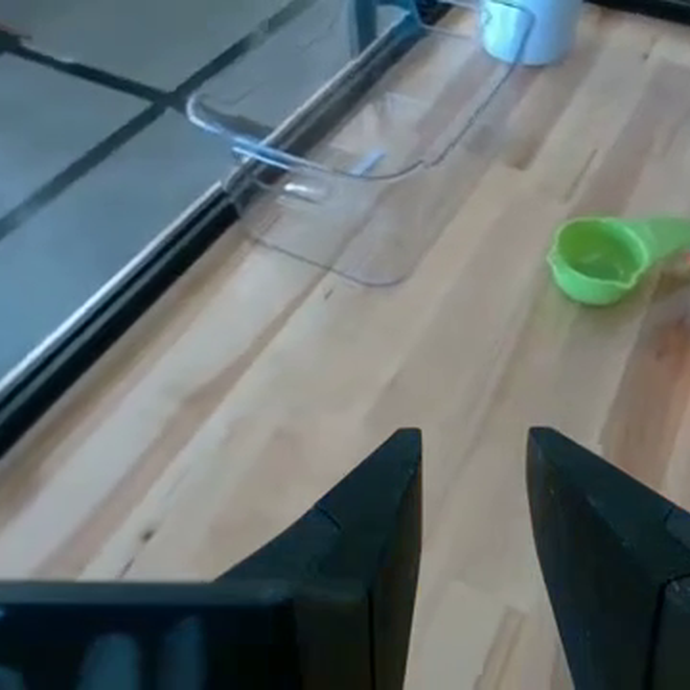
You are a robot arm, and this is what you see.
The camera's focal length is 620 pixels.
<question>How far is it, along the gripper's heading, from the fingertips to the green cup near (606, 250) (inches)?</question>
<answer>14.0</answer>
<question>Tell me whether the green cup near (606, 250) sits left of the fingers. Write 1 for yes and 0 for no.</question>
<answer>0</answer>
